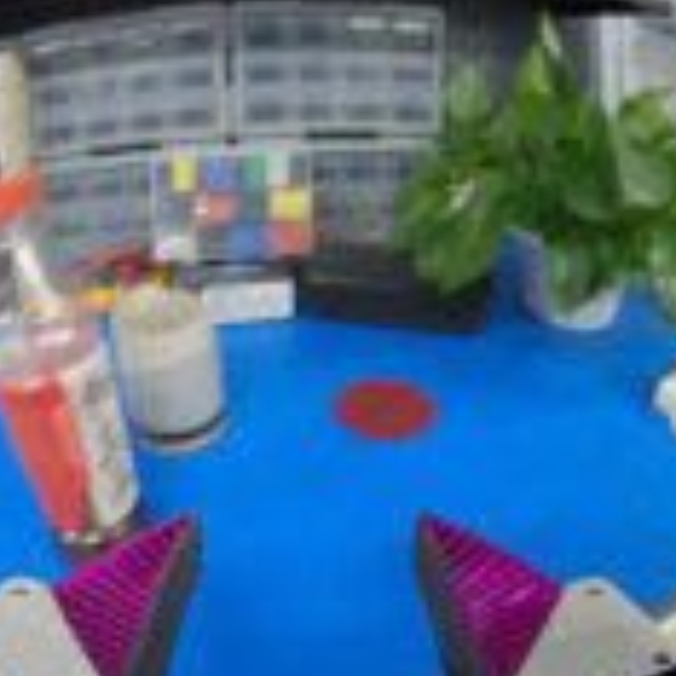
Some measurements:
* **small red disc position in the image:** (384, 407)
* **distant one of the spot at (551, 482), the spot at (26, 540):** the spot at (551, 482)
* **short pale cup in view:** yes
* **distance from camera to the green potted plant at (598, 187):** 15.2 inches
